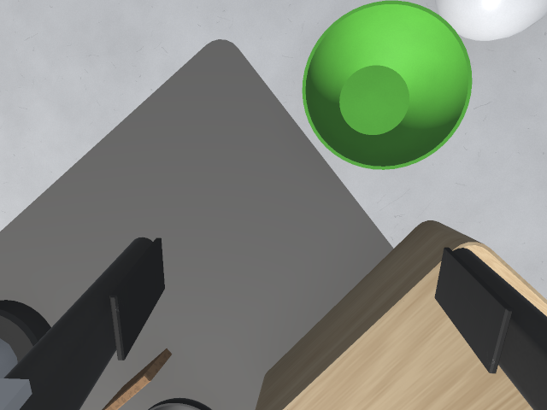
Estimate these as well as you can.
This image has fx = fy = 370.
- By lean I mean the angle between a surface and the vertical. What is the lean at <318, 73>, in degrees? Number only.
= 24
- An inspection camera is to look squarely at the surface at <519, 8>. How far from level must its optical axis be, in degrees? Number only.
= 40
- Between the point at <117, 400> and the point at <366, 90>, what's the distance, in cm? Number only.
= 28.0
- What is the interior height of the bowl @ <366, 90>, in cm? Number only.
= 4.3
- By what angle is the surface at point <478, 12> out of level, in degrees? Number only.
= 63
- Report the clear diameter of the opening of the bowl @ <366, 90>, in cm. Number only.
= 9.0
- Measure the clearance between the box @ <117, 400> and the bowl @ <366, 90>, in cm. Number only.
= 20.0
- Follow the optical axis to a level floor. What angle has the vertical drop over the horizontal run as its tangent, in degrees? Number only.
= 80
